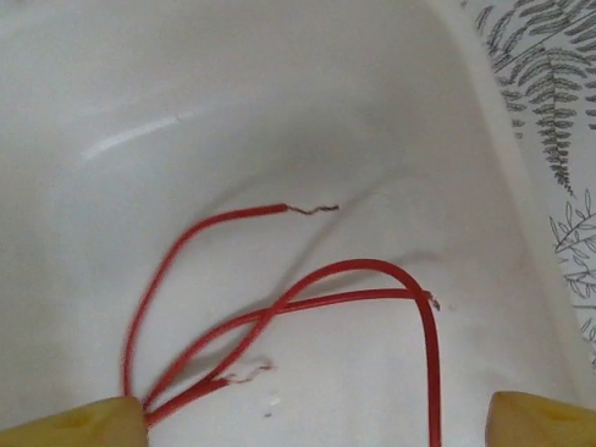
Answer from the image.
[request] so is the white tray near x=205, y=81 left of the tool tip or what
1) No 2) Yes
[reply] 2) Yes
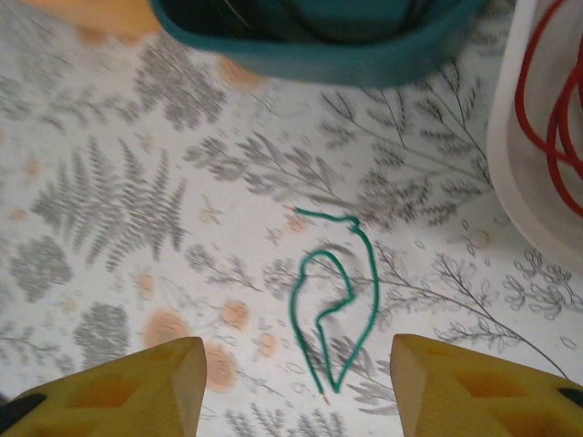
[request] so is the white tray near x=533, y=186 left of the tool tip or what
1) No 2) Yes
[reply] 1) No
